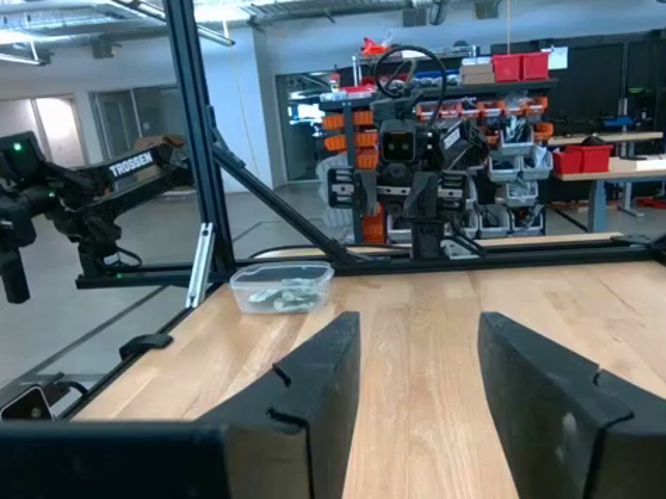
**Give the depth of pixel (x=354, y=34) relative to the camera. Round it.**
466 cm

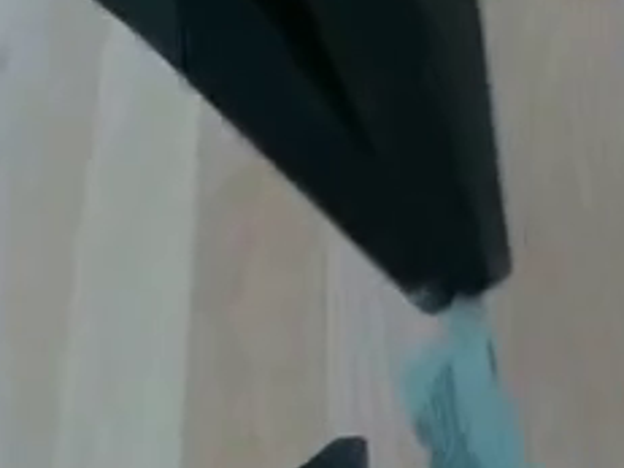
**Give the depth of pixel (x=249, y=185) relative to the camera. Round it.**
29 cm

